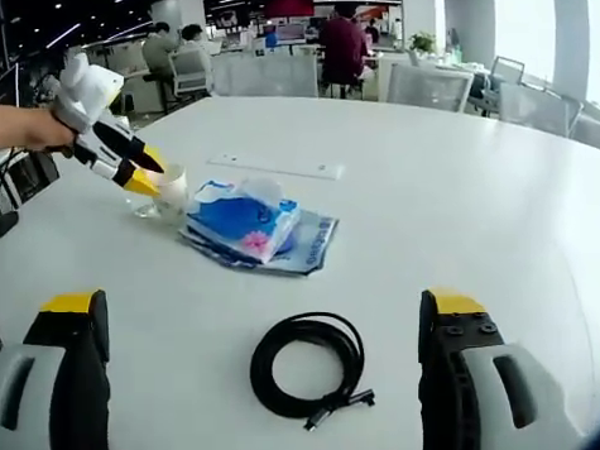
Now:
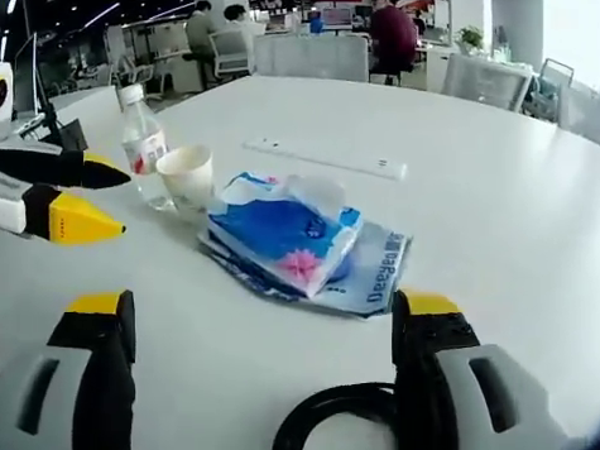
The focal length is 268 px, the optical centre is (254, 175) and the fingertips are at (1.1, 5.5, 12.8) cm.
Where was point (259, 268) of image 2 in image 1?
[227, 248]
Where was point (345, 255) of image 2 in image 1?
[288, 234]
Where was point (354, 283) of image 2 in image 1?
[296, 252]
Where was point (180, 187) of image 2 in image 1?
[162, 196]
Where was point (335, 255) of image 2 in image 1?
[278, 232]
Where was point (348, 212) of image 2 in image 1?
[287, 203]
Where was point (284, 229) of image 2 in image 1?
[243, 218]
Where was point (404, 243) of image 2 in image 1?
[333, 223]
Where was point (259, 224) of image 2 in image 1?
[224, 216]
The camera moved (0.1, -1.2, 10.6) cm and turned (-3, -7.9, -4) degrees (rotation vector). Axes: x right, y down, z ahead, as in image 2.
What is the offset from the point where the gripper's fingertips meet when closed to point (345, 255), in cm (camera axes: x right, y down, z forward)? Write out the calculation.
In image 1: (288, 234)
Lens distortion: too large to triangulate
Depth by eye ≈ 24.4 cm
Right of the camera ≈ 8.9 cm
Down from the camera ≈ 8.0 cm
From the fingertips = (right, down, depth) − fingertips = (8.9, 8.0, 24.4) − (1.1, 5.5, 12.8) = (7.8, 2.5, 11.6) cm
Is that point where the fingertips would close? no
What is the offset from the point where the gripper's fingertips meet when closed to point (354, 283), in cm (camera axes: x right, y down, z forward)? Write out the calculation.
In image 1: (296, 252)
Lens distortion: too large to triangulate
Depth by eye ≈ 22.3 cm
Right of the camera ≈ 9.3 cm
Down from the camera ≈ 10.2 cm
From the fingertips = (right, down, depth) − fingertips = (9.3, 10.2, 22.3) − (1.1, 5.5, 12.8) = (8.2, 4.7, 9.5) cm
Is that point where the fingertips would close? no
